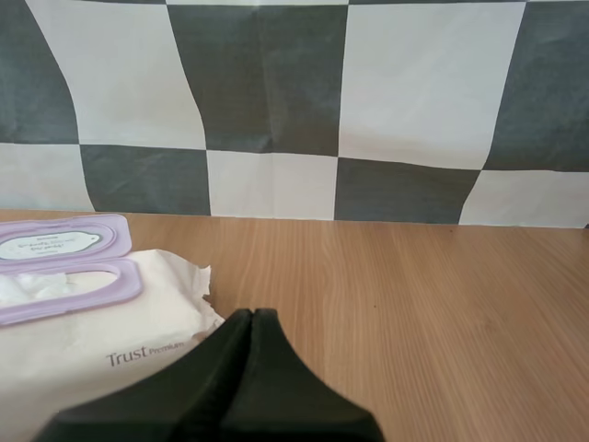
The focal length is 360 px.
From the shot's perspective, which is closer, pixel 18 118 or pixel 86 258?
pixel 86 258

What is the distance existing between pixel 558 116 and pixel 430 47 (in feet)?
0.493

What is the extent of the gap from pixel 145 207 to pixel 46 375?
0.299m

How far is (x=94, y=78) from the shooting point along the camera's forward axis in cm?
37.6

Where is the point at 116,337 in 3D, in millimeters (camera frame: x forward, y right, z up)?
(197, -100, -63)

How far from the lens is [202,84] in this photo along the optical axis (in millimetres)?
358

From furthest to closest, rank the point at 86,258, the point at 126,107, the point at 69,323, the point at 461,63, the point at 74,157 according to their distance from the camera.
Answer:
the point at 74,157, the point at 126,107, the point at 461,63, the point at 86,258, the point at 69,323

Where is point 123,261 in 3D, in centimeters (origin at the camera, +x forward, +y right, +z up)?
(24.7, -12.0, -2.5)

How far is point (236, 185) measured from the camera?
43.3 centimetres

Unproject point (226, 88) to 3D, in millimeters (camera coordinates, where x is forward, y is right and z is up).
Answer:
(358, -70, 137)

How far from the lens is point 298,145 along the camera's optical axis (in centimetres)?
39.7

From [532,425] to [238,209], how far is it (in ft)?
1.136

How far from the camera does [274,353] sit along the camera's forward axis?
0.272 feet

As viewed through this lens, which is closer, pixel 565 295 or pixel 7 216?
pixel 565 295

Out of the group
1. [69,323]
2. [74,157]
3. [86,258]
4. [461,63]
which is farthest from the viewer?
[74,157]

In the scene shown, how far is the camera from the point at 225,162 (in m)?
0.420

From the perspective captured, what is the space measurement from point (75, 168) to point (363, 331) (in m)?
0.387

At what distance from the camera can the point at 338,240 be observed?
40.7 cm

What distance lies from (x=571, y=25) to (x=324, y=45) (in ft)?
0.714

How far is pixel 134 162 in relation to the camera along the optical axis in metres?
0.430

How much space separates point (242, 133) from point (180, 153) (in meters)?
0.082

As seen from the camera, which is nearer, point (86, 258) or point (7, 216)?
point (86, 258)

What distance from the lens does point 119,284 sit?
0.226 meters
